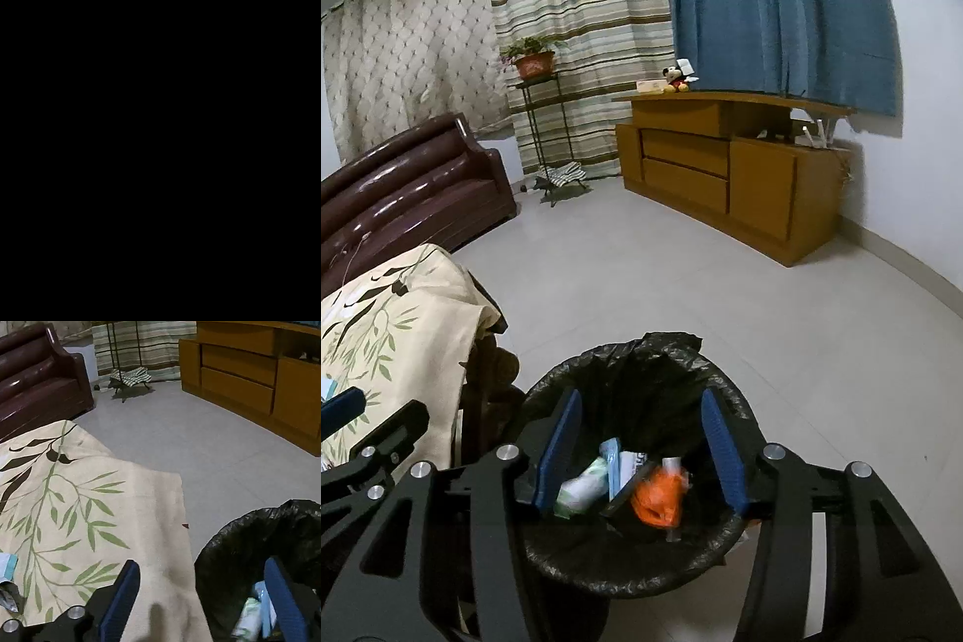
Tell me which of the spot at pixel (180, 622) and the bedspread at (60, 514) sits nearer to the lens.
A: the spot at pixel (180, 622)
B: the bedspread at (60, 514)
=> A
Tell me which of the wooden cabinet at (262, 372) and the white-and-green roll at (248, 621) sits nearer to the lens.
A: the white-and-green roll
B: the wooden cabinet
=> A
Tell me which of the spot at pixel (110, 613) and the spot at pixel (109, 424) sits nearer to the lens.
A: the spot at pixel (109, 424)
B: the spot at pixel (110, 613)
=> B
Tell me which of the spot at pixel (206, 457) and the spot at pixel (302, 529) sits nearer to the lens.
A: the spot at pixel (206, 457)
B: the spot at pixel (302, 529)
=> B
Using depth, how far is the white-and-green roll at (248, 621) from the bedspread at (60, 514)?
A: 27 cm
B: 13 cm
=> A
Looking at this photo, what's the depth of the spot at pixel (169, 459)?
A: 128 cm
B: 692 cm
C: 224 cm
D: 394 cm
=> A
